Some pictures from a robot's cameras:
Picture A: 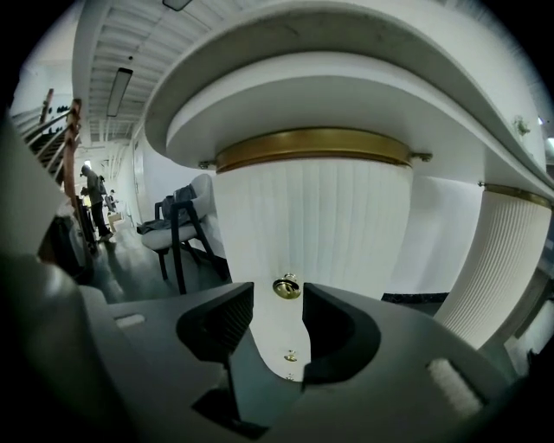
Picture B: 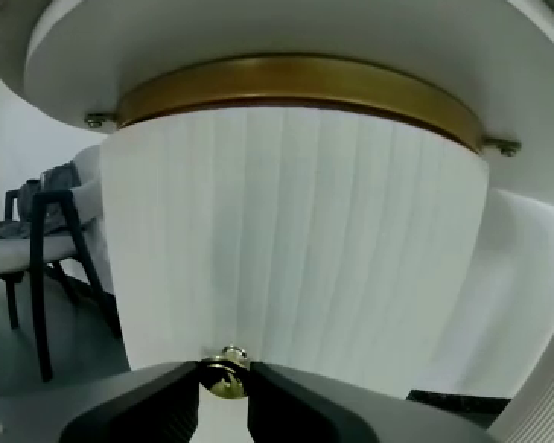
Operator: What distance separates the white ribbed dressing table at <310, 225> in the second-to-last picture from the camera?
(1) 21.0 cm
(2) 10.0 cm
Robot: 2
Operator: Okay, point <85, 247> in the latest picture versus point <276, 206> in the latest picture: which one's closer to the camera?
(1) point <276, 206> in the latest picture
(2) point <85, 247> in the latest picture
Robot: 1
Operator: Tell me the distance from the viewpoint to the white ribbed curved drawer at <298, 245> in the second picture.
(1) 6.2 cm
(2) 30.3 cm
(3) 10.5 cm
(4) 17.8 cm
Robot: 3
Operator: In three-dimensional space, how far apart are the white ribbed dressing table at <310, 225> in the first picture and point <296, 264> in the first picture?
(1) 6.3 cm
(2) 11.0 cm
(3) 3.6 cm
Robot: 3
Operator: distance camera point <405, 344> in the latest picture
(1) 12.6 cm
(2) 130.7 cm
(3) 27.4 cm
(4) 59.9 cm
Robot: 1
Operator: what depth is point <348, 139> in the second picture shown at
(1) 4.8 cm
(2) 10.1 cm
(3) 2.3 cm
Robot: 2
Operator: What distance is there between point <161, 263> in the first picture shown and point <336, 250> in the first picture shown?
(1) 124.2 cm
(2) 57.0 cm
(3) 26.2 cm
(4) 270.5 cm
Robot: 1
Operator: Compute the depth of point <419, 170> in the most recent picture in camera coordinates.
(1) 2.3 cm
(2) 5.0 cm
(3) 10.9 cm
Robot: 3
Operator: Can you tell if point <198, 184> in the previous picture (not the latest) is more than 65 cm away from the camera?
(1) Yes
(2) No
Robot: 1
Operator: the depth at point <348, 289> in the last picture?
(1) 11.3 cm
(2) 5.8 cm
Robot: 1
